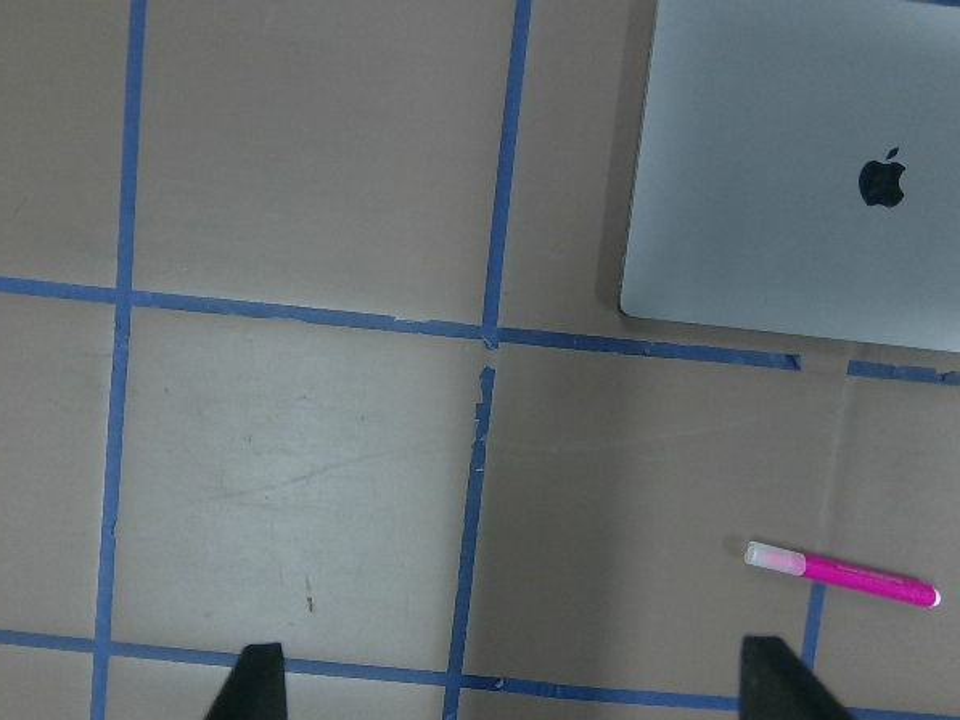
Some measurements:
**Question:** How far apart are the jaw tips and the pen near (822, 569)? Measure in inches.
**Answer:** 16.4 inches

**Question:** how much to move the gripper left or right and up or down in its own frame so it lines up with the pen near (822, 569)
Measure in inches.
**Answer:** 9.2 inches to the right / 4.0 inches down

